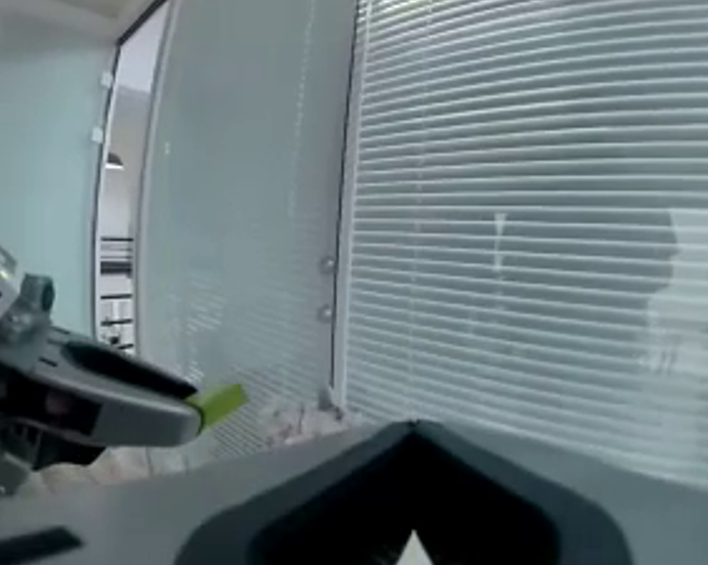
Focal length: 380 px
Q1. Pixel (184, 239) is how far from the camera?
A1. The range from the camera to pixel (184, 239) is 121.9 cm.

Q2. Pixel (689, 418) — depth?
A2. Pixel (689, 418) sits 37.9 cm from the camera.

Q3. what is distance between pixel (689, 418) and pixel (141, 144)
A3. The vector from pixel (689, 418) to pixel (141, 144) has a length of 191.9 cm.

Q4. What's the extra depth of pixel (141, 144) beyond pixel (370, 239)?
A4. Along the optical axis, pixel (141, 144) is offset behind pixel (370, 239) by 79.1 cm.

Q5. What is the depth value of pixel (420, 380)?
A5. The distance between the lens and pixel (420, 380) is 65.9 cm.

Q6. In this picture, how far from the camera is pixel (684, 365)?
A6. Pixel (684, 365) sits 38.3 cm from the camera.

Q7. Give me the depth of pixel (307, 31).
A7. In camera coordinates, pixel (307, 31) has a depth of 81.0 cm.

